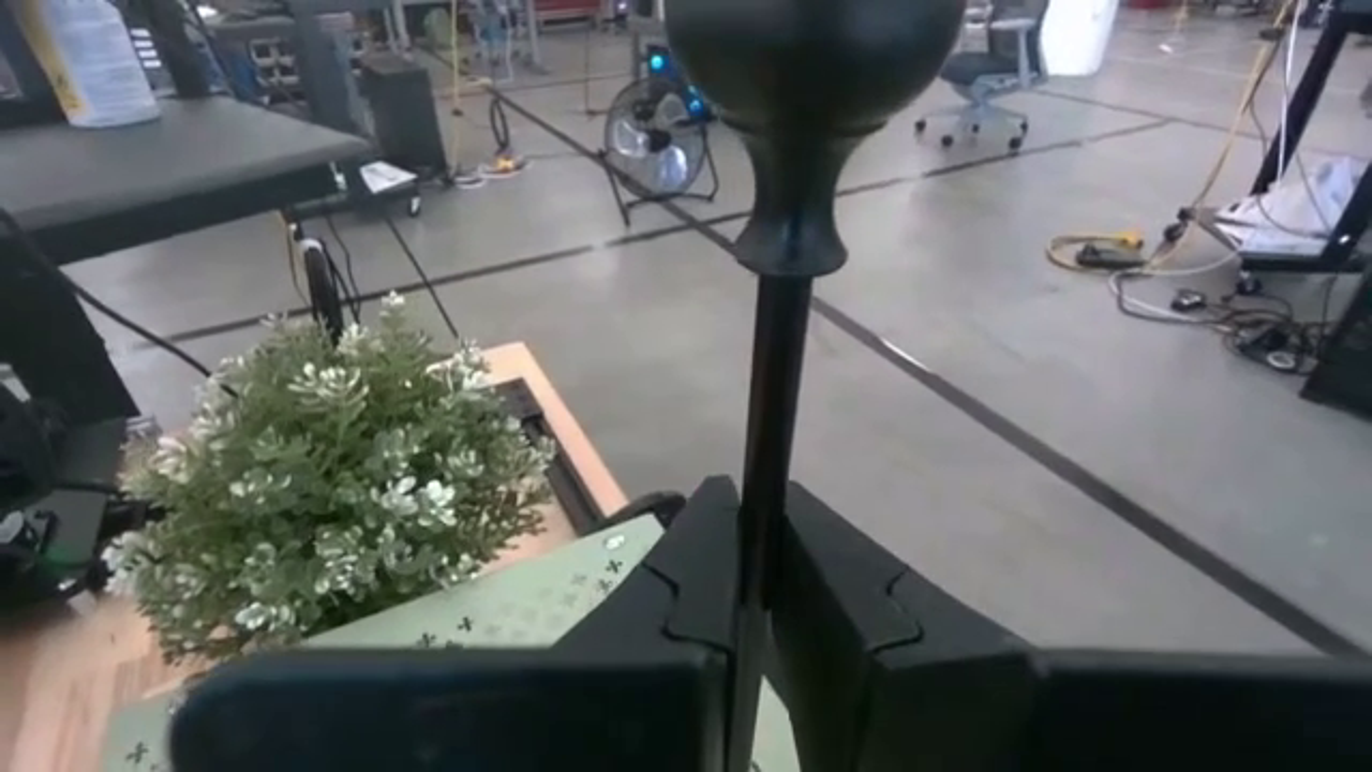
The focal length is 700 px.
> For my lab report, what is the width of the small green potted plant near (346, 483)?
4.7 in
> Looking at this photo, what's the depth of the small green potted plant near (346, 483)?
11.4 in
